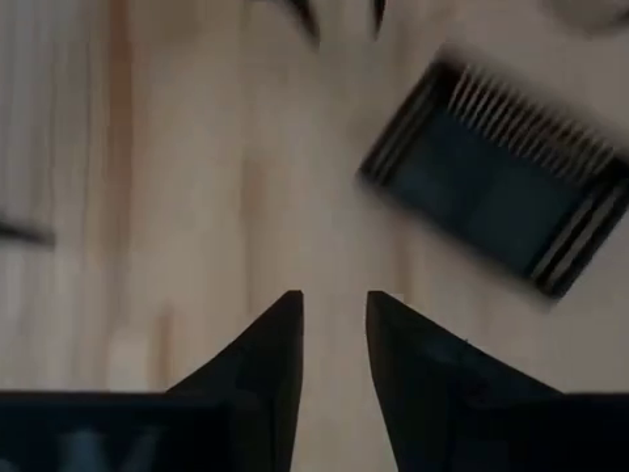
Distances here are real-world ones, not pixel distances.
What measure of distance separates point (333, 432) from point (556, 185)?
0.847 ft

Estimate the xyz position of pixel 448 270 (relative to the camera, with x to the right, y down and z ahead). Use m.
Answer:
(0.105, 0.027, 0.334)

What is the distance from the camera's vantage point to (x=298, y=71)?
0.37m

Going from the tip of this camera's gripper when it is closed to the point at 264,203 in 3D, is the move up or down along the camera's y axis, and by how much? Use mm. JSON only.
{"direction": "up", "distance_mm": 48}

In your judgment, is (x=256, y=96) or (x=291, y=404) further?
(x=256, y=96)

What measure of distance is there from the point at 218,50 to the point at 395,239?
23.3 centimetres

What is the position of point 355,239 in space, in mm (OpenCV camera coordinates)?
(33, 3, 348)

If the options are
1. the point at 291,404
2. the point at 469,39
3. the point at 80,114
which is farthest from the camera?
the point at 80,114

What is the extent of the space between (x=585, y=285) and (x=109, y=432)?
359mm

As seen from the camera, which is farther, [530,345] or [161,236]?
[161,236]

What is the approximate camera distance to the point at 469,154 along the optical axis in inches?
13.32

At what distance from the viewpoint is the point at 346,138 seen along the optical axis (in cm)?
35.6

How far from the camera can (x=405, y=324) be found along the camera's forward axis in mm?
85

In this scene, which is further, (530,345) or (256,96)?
(256,96)

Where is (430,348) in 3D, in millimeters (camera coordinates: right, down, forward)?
(20, 20, 74)

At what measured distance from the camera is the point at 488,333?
32.6 centimetres

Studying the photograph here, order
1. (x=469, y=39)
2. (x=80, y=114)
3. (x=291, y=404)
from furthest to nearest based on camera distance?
1. (x=80, y=114)
2. (x=469, y=39)
3. (x=291, y=404)

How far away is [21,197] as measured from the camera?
0.41 m

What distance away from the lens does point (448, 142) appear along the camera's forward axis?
342 millimetres

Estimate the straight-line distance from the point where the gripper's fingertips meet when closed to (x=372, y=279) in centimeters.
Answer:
23.7

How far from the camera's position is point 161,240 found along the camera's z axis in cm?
37.6

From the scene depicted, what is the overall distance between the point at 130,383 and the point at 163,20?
13.24 inches

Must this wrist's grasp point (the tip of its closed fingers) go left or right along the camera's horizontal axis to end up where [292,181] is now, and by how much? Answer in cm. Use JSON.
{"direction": "left", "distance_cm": 2.5}

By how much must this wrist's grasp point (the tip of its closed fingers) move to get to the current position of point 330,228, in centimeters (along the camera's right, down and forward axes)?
(0.6, -2.6, 24.2)

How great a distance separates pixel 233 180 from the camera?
0.37 metres

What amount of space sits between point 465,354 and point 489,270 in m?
0.28

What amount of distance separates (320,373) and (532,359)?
16.1 centimetres
